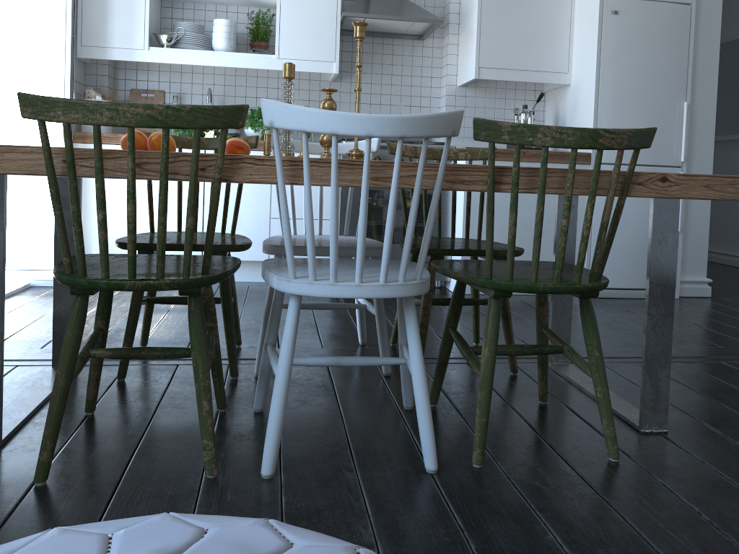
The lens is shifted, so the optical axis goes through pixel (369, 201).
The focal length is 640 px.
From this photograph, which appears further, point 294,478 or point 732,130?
point 732,130

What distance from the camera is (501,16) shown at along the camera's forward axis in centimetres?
403

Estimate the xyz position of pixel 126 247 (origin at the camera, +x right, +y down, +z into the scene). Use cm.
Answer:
(-77, 15, 202)

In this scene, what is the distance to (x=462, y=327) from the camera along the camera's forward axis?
2953mm

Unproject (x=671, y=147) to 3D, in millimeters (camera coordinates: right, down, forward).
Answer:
(1846, -329, 3883)

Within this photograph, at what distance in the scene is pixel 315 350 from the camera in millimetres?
2451

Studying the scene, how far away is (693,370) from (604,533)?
1.37 meters

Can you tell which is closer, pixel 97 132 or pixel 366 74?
pixel 97 132

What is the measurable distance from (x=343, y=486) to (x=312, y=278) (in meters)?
0.46

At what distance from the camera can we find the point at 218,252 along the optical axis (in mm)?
2089

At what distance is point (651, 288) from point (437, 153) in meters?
1.11

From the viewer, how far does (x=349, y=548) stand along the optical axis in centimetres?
55

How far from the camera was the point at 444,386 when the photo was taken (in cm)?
209

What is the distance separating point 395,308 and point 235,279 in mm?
1151

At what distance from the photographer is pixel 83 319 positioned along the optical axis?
1.41 m

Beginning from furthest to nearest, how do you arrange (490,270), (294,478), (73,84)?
(73,84) → (490,270) → (294,478)

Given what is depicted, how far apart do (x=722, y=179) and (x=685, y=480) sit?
73 cm

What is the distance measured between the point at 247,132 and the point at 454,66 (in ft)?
4.91

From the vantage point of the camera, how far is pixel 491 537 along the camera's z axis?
1212mm

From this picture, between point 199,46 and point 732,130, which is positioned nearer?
point 199,46

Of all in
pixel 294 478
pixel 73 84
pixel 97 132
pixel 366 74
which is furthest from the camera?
pixel 366 74

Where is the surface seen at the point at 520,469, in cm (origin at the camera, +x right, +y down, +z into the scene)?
(36, 64, 151)

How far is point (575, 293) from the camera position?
4.99 feet
